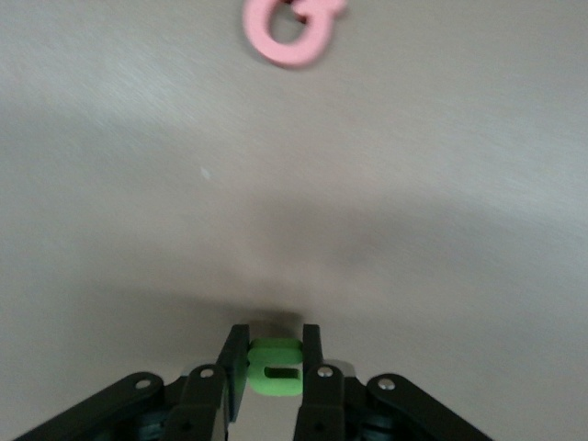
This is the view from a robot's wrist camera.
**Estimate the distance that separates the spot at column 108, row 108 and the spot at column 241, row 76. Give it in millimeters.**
The distance separating the spot at column 108, row 108 and the spot at column 241, row 76 is roughly 58 mm.

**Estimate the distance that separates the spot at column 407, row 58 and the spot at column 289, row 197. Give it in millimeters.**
The distance separating the spot at column 407, row 58 and the spot at column 289, row 197 is roughly 77 mm.

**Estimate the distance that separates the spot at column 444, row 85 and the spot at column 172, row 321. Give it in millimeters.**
The distance separating the spot at column 444, row 85 and the spot at column 172, row 321 is roughly 161 mm.

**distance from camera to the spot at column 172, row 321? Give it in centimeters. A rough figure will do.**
The camera sees the spot at column 172, row 321 at a depth of 17 cm.

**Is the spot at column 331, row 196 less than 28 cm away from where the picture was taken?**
Yep.

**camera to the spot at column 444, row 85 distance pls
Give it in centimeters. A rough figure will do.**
The spot at column 444, row 85 is at a depth of 15 cm.

